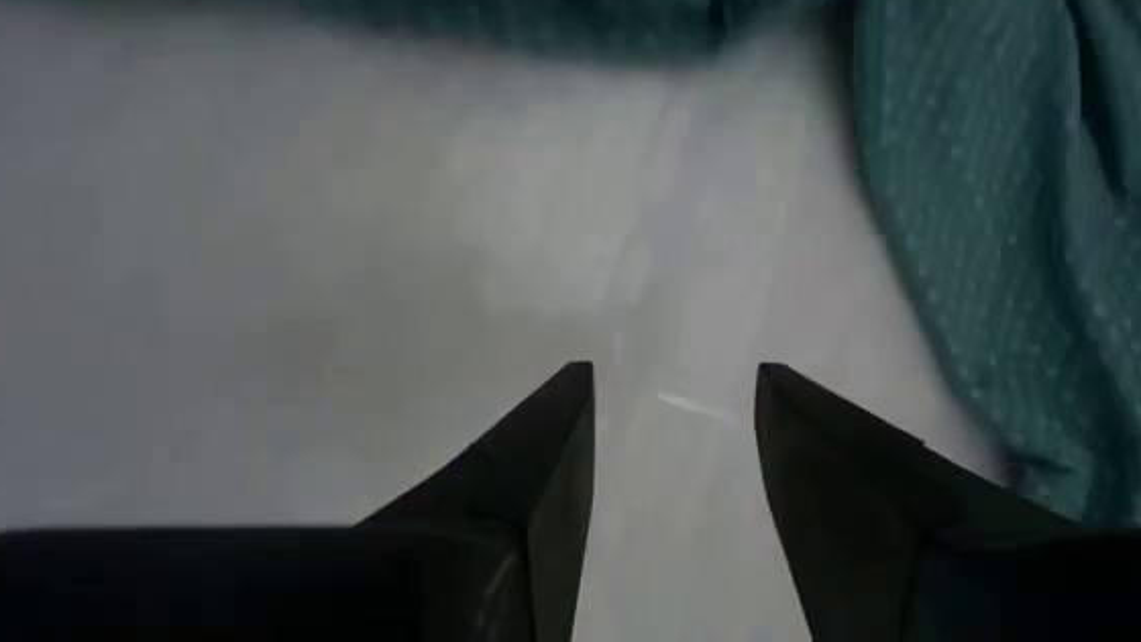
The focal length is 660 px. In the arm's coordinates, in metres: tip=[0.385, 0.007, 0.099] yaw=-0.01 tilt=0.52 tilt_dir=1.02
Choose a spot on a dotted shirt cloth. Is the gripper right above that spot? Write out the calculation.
Dotted shirt cloth: pixel (1062, 41)
Where the gripper would land: (578, 372)
Gap right in the picture ≈ 0.187 m
Gap up in the picture ≈ 0.124 m
Picture right, in the arm's axes = (cos(yaw), sin(yaw)) = (cos(-0.01), sin(-0.01)) = (1.000, -0.010)
Picture up, in the arm's axes = (-sin(yaw), cos(yaw)) = (0.010, 1.000)
Move = gap right * picture right + gap up * picture up = 0.187 * (1.000, -0.010) + 0.124 * (0.010, 1.000) = (0.188, 0.122) m
Goal = tip + move = (0.385, 0.007) + (0.188, 0.122) = (0.573, 0.129) m
Length of the move = sqrt(0.188^2 + 0.122^2) = 0.224 m
Lined up (within 0.02 m)? 0.224 >= 0.02, so no
